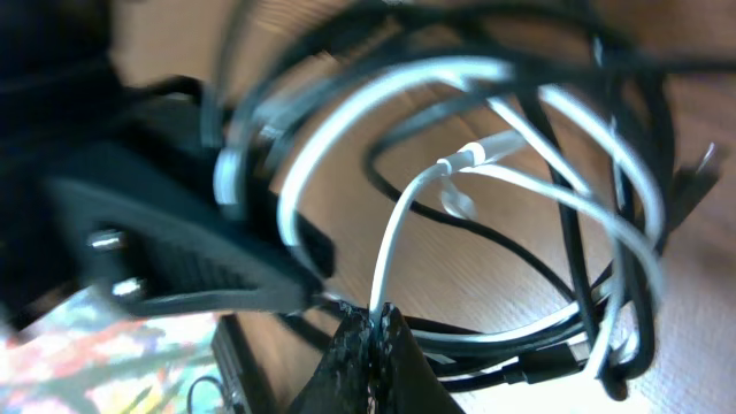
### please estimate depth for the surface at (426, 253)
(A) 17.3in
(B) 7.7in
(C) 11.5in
(C)

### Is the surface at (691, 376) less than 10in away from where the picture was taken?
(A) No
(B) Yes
(B)

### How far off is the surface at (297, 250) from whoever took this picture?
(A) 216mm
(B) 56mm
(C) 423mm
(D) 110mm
(D)

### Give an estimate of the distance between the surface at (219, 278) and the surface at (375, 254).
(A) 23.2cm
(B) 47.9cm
(A)

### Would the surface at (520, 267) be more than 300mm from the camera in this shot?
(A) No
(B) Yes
(A)

